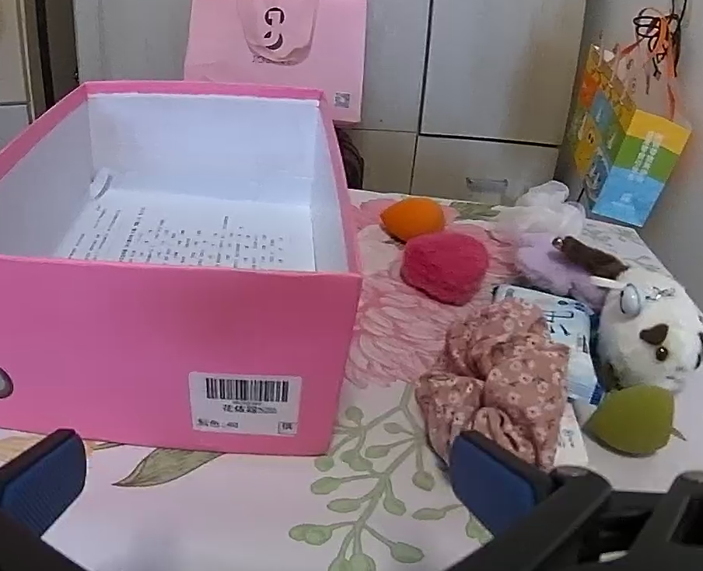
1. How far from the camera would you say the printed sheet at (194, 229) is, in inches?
approximately 17.9 inches
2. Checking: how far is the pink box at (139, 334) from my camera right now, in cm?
approximately 22.8 centimetres
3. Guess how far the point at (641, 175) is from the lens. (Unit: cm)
approximately 81.4 centimetres
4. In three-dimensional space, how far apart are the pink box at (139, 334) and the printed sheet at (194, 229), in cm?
approximately 23.9 centimetres
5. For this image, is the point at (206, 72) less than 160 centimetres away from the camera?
yes
